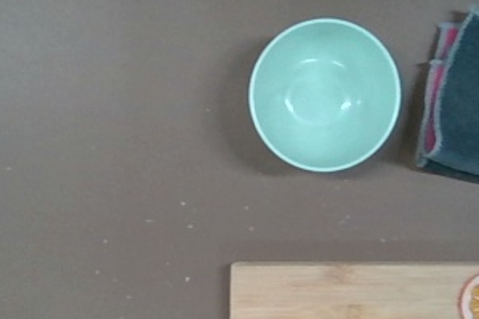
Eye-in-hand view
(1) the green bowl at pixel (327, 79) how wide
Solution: 119 millimetres
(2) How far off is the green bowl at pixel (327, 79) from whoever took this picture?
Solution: 528 millimetres
